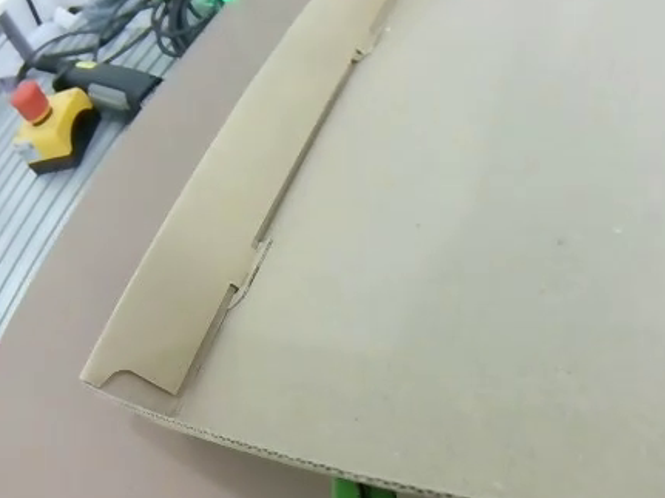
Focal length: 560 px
[INFO] the yellow stop button near <45, 119> distance from viewpoint: 58 cm.
[INFO] the surface at <43, 332> camera range: 30 cm.
[INFO] the surface at <74, 356> depth value: 28 cm.
[INFO] camera-to-surface at <53, 159> distance: 60 cm.
